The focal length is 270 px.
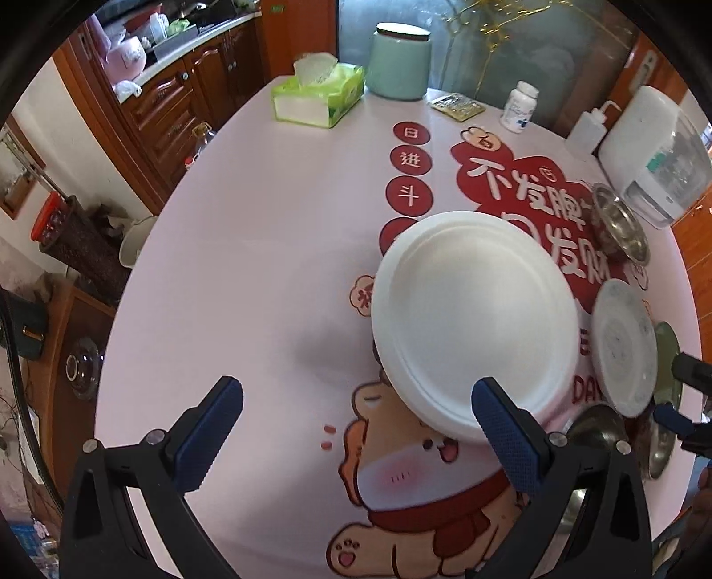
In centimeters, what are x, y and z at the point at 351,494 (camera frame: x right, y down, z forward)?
(-0.2, 15.9, 18.6)

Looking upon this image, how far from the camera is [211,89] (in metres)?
0.984

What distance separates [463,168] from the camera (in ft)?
1.041

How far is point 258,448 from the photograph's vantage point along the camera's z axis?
19.7cm

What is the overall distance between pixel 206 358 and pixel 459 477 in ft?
0.825

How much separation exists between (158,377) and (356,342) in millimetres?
200

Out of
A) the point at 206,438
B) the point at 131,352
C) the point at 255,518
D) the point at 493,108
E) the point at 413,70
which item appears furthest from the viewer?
the point at 493,108

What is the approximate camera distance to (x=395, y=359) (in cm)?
21.0

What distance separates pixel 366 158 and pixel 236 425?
1.082ft

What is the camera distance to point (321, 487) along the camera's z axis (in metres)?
0.188

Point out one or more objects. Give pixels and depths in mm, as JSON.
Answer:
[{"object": "white plate", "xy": [476, 329], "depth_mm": 239}]

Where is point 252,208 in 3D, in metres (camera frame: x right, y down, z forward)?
(-0.115, -0.106, 0.282)

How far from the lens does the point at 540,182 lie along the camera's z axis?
0.324m

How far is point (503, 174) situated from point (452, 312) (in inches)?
9.48

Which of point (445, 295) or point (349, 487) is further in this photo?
point (445, 295)

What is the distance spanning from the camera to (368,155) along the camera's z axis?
317 millimetres

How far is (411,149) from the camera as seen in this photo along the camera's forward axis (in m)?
0.325

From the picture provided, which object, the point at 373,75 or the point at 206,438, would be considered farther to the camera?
the point at 373,75
